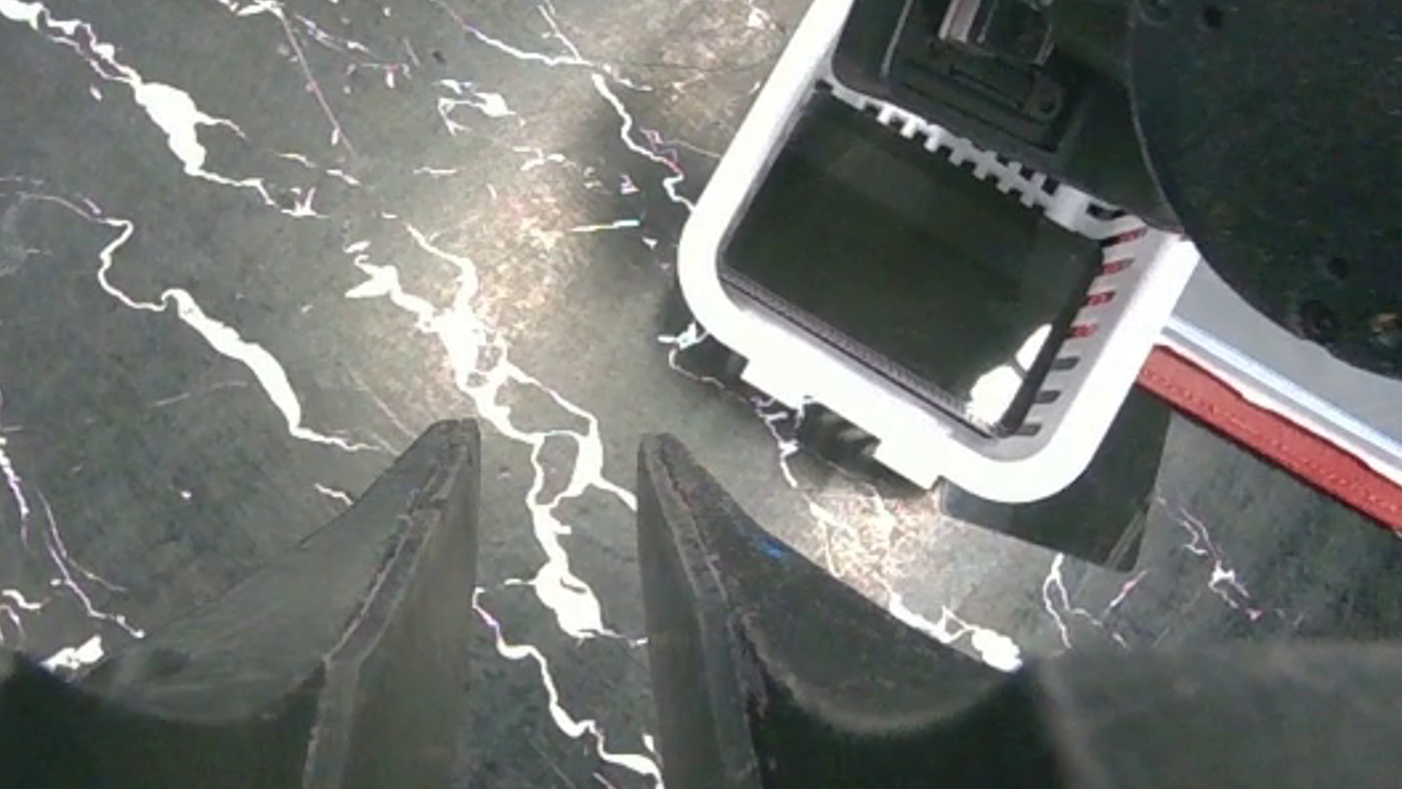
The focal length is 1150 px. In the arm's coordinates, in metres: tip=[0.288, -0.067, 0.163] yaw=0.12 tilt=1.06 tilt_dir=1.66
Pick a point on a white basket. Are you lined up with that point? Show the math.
White basket: pixel (1015, 468)
Spot straight below the gripper: (523, 492)
Offset right in the picture ≈ 0.110 m
Offset up in the picture ≈ 0.004 m
Picture right, in the arm's axes = (cos(yaw), sin(yaw)) = (cos(0.12), sin(0.12)) = (0.993, 0.120)
Picture up, in the arm's axes = (-sin(yaw), cos(yaw)) = (-0.120, 0.993)
Move = offset right * picture right + offset up * picture up = 0.110 * (0.993, 0.120) + 0.004 * (-0.120, 0.993) = (0.109, 0.017) m
Target = tip + move = (0.288, -0.067) + (0.109, 0.017) = (0.397, -0.050) m
Length of the move = sqrt(0.109^2 + 0.017^2) = 0.110 m
Lined up (within 0.02 m)? 0.110 >= 0.02, so no
